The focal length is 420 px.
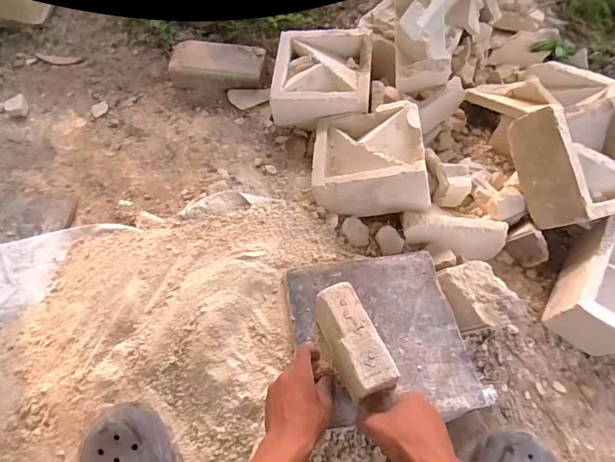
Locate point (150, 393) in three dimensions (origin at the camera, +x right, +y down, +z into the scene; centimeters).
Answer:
(-22.0, 22.6, 57.5)

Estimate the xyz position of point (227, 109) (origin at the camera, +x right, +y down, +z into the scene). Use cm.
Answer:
(-18.0, -27.4, 93.6)

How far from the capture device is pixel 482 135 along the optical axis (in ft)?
3.07

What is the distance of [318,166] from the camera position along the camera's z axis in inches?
30.65

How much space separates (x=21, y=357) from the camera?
0.61 meters

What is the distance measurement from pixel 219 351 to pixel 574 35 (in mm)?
1186

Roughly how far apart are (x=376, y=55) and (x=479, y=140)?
0.29m

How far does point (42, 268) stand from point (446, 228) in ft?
2.29

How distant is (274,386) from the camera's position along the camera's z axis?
1.695 ft

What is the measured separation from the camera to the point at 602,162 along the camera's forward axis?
28.44 inches

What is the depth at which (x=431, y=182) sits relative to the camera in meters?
0.83

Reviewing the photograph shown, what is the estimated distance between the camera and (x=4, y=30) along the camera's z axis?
3.438 feet

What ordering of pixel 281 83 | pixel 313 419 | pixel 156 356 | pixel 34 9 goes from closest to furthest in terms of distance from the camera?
1. pixel 313 419
2. pixel 156 356
3. pixel 281 83
4. pixel 34 9

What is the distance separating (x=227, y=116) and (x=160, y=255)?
38.3cm

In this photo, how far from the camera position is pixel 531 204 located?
0.76 metres

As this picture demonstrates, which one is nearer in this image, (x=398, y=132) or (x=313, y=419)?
(x=313, y=419)

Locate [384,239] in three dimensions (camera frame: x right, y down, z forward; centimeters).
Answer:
(13.5, 1.5, 74.8)

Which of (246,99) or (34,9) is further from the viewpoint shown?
(34,9)

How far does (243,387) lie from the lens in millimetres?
584

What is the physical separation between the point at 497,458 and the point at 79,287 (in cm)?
66.6

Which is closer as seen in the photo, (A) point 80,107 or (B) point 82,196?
(B) point 82,196

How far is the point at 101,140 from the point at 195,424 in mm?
612

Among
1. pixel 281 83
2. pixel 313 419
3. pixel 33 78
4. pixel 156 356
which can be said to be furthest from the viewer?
pixel 33 78
